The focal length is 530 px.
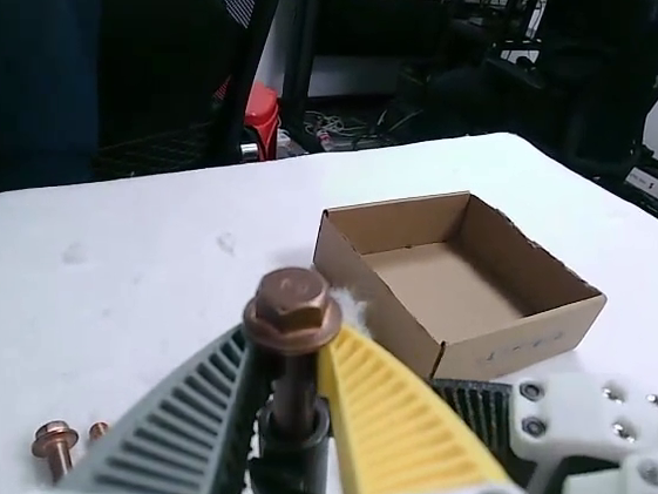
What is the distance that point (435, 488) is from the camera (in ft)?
0.260

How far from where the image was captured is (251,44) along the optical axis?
77.7 centimetres

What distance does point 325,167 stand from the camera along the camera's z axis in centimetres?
64.8

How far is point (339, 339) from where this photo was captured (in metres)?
0.115

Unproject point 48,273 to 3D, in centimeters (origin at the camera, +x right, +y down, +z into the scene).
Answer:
(-21.9, 2.1, 41.2)

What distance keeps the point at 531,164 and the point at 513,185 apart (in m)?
0.097

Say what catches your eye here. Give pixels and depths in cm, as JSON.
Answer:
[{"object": "copper bolt", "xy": [291, 304], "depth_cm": 11.4}, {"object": "black sleeve", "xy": [293, 449], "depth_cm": 13.6}, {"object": "open cardboard box", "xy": [508, 326], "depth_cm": 34.6}]

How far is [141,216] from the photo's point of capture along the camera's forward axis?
1.629ft

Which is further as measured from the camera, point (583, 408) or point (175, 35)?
point (175, 35)

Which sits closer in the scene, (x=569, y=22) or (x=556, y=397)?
(x=556, y=397)

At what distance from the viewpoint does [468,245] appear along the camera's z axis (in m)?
0.509

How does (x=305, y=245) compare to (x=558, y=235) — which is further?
(x=558, y=235)

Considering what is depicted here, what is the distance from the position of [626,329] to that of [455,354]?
0.225m

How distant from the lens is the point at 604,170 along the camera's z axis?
1.819 m

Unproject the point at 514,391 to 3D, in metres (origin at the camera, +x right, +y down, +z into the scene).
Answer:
(0.049, 0.038, 0.141)

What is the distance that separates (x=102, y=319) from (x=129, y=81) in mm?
440

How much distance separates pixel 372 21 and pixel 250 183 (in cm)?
222.4

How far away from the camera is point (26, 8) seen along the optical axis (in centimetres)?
48.5
